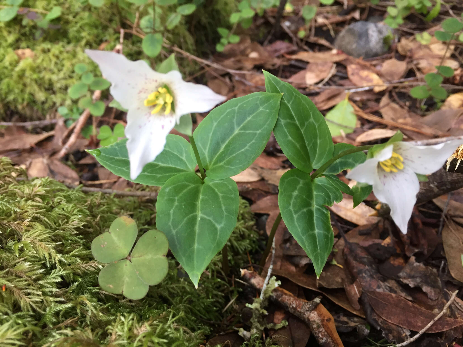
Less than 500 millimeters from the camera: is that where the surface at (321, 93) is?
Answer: Yes
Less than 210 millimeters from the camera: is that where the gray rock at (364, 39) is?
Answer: No
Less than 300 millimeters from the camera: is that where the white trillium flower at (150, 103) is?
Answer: Yes
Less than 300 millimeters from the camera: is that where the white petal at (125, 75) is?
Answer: Yes
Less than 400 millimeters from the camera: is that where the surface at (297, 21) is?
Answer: No
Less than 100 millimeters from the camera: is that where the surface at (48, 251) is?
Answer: No
